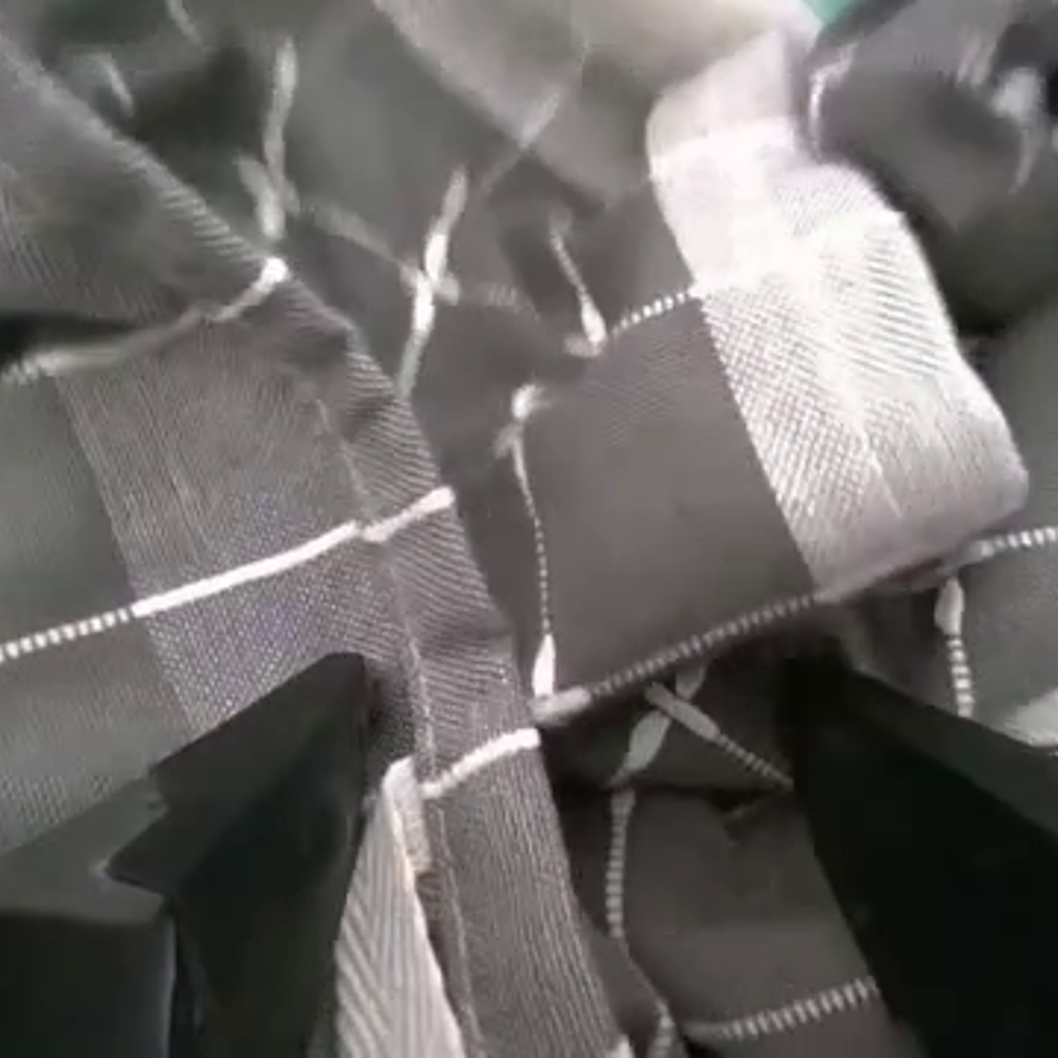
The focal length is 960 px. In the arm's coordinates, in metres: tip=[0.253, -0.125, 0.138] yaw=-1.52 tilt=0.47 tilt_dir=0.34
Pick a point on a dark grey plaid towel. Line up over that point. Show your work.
Dark grey plaid towel: at (659, 436)
Spot straight below the gripper: (590, 694)
Gap right in the image ≈ 0.008 m
Gap up in the image ≈ 0.028 m
Image right, in the arm's axes = (cos(yaw), sin(yaw)) = (cos(-1.52), sin(-1.52)) = (0.051, -0.999)
Image up, in the arm's axes = (-sin(yaw), cos(yaw)) = (0.999, 0.051)
Move = gap right × image right + gap up × image up = 0.008 × (0.051, -0.999) + 0.028 × (0.999, 0.051) = (0.028, -0.007) m
New position = tip + move = (0.253, -0.125) + (0.028, -0.007) = (0.281, -0.132) m
Distance to move = √(0.028² + (-0.007)²) = 0.029 m
Already lined up (within 0.02 m)? 0.029 ≥ 0.02, so no
